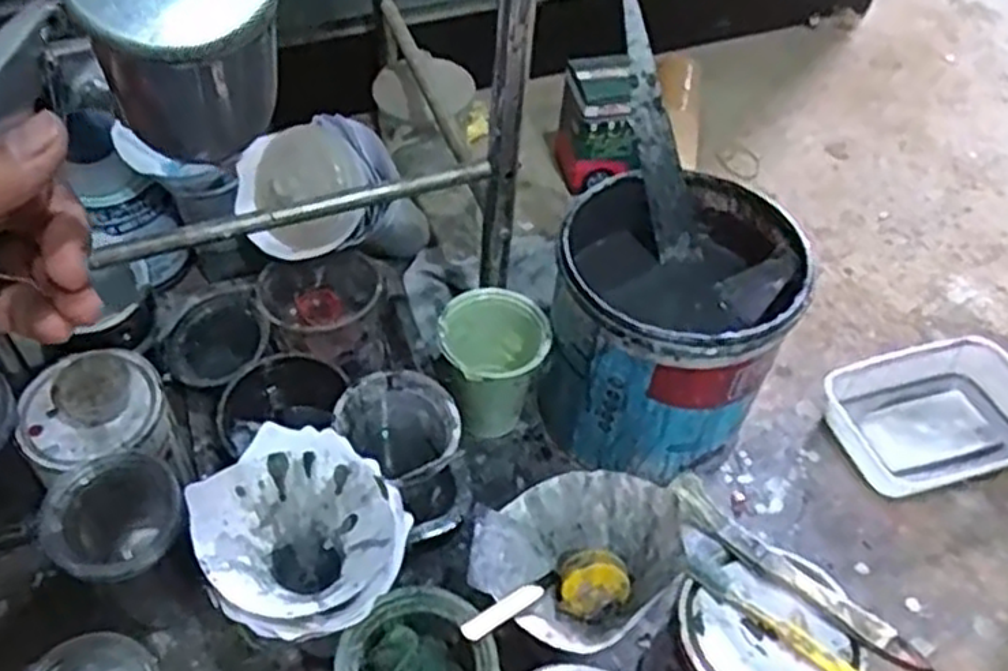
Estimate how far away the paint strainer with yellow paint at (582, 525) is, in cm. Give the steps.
Endpoints: (468, 559), (685, 560)
Physical size ≈ 14.1 cm
Size in pixels = sqrt((685 - 468)^2 + (560 - 559)^2) = 217 px
Focal length ≈ 860 px
Distance = focal length * physical size / size in pixels = 860 * 14.1 / 217 = 55.9 cm
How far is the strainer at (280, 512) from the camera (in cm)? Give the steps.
Endpoints: (189, 532), (411, 532)
Physical size ≈ 14.5 cm
Size in pixels = 411 - 189 = 222 px
Distance = focal length * physical size / size in pixels = 860 * 14.5 / 222 = 56.2 cm
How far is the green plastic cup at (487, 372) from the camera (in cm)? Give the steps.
Endpoints: (494, 287), (494, 438)
Physical size ≈ 12.8 cm
Size in pixels = 438 - 287 = 151 px
Distance = focal length * physical size / size in pixels = 860 * 12.8 / 151 = 72.9 cm
